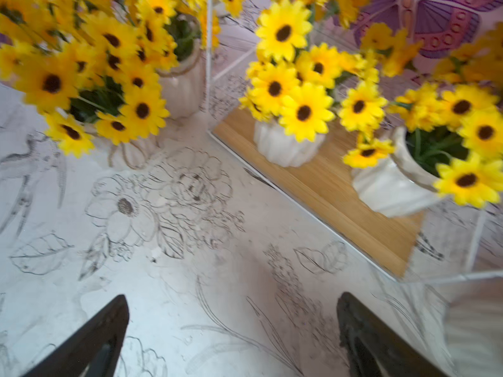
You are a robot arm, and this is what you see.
Question: With respect to the gripper, is the sunflower pot @ (394, 188) located on the left or on the right? Use a full sentence.
Answer: From the hand's current position, the sunflower pot @ (394, 188) is to the right.

Question: Tell me whether the jaws would still fall short of the sunflower pot @ (394, 188) once pushed 6 centimetres along their axis. (yes/no)
Answer: Yes.

